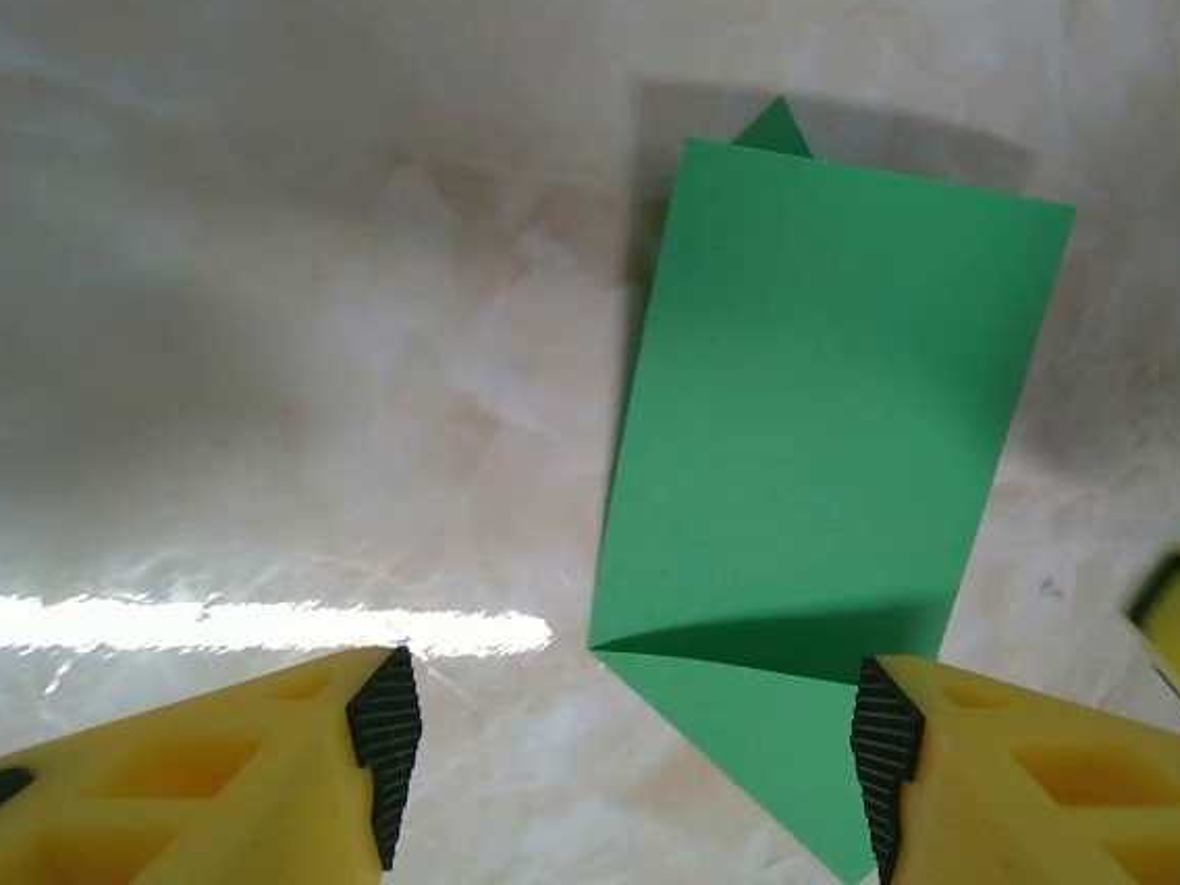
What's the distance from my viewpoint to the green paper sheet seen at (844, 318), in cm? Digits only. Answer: 15.4
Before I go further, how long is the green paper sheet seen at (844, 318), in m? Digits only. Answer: 0.127
